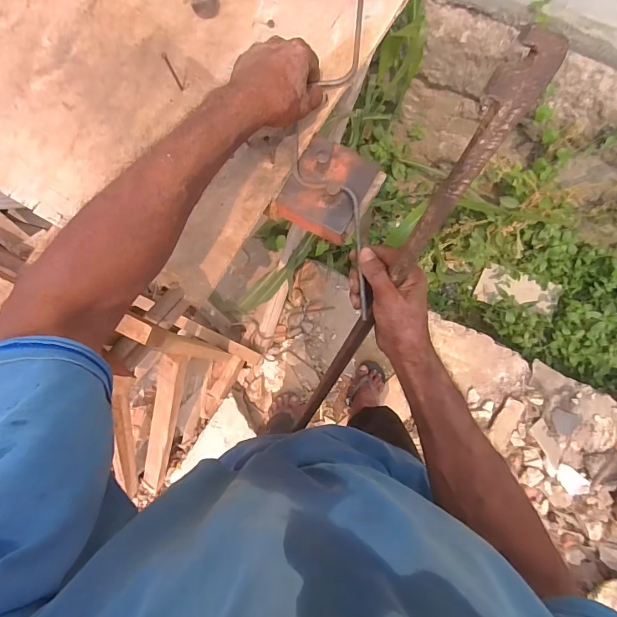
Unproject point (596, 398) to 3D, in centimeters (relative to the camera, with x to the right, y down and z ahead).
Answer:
(94.8, 29.4, 134.3)

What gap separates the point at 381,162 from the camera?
4.763 ft

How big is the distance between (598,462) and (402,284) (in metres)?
1.28

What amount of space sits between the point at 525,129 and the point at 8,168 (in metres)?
1.45

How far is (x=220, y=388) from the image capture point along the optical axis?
4.320ft

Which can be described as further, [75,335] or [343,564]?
[75,335]

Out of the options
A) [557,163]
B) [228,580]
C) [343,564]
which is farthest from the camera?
[557,163]

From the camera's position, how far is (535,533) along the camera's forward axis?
1.181ft

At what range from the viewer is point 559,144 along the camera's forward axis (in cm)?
122.0

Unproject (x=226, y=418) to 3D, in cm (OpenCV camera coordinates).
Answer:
(-27.5, 36.2, 129.2)

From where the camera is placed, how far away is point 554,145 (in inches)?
48.58

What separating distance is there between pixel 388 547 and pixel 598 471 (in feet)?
4.56

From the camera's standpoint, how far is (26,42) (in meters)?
0.48

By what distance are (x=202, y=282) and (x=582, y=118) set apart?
1.27m

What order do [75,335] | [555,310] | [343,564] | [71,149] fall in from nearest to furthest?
1. [343,564]
2. [75,335]
3. [71,149]
4. [555,310]

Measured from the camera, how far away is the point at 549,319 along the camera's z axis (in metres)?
1.63

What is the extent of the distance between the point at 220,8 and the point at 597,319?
1.59 meters

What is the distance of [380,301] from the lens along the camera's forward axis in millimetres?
423

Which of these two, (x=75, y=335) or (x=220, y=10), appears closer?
(x=75, y=335)

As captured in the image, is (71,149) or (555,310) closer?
(71,149)

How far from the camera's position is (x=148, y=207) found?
290 millimetres

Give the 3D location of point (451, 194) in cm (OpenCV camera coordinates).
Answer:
(12.6, -10.3, 35.3)

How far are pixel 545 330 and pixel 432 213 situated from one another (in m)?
1.50
